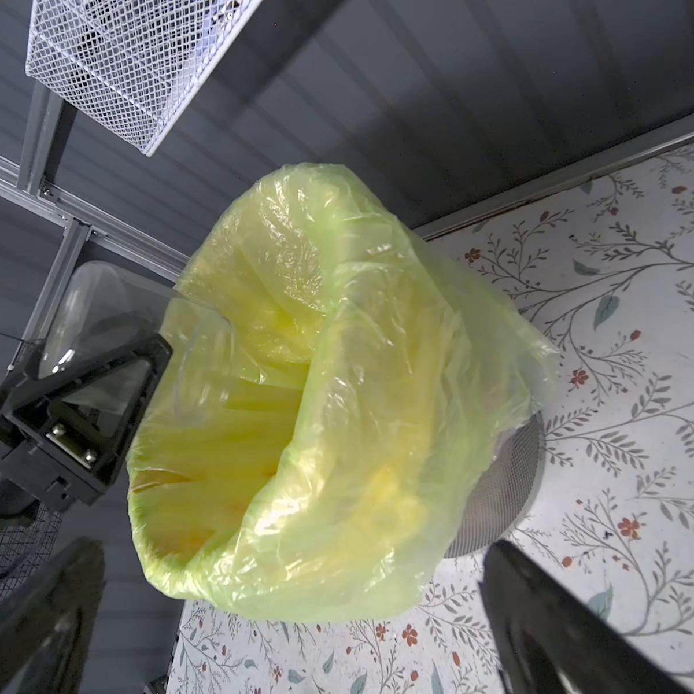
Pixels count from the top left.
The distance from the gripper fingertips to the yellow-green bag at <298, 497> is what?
6.7 cm, roughly.
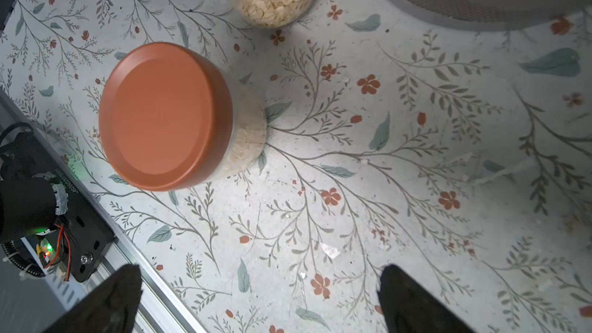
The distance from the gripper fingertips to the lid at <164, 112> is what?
9.3 cm, roughly.
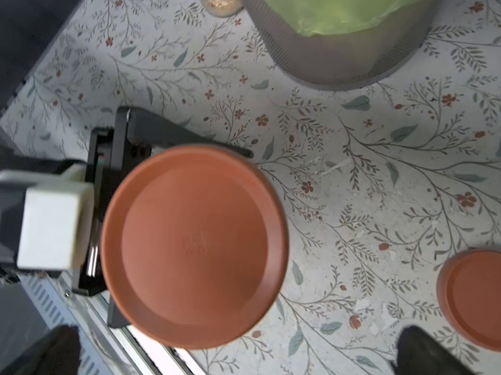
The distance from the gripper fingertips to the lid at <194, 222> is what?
5.3 cm, roughly.
